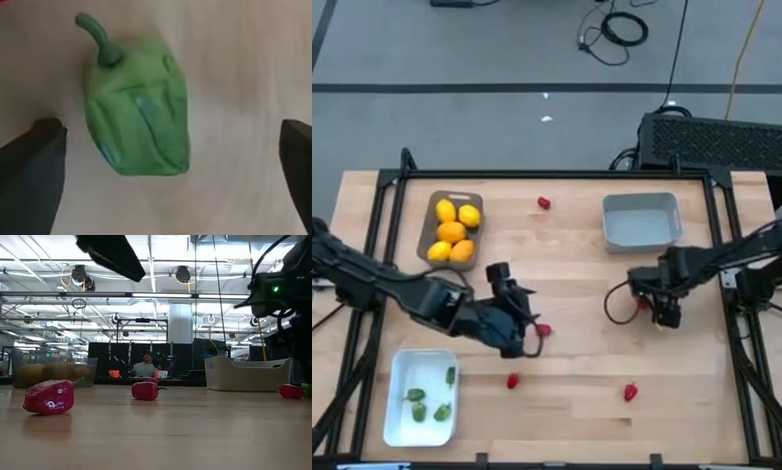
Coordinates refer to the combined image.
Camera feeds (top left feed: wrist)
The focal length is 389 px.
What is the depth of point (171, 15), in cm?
10.2
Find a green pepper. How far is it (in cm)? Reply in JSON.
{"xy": [139, 114], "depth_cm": 8.4}
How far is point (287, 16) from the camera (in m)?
0.109
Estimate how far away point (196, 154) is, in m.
0.121
